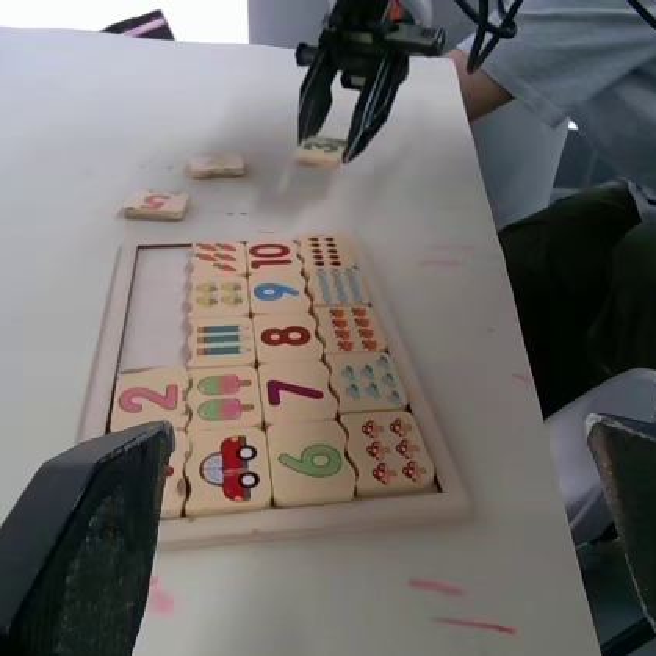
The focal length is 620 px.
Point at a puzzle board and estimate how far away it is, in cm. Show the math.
Position in the image: (273, 360)
Edges: (84, 403), (413, 370)
Apparent size = sqrt((413 - 84)**2 + (403 - 370)**2) = 331 px
True size ~ 13.2 cm
Depth = focal length * true size / apparent size = 620 * 13.2 / 331 = 24.7 cm
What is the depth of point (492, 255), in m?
0.350
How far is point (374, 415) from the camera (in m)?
0.237
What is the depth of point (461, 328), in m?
0.294
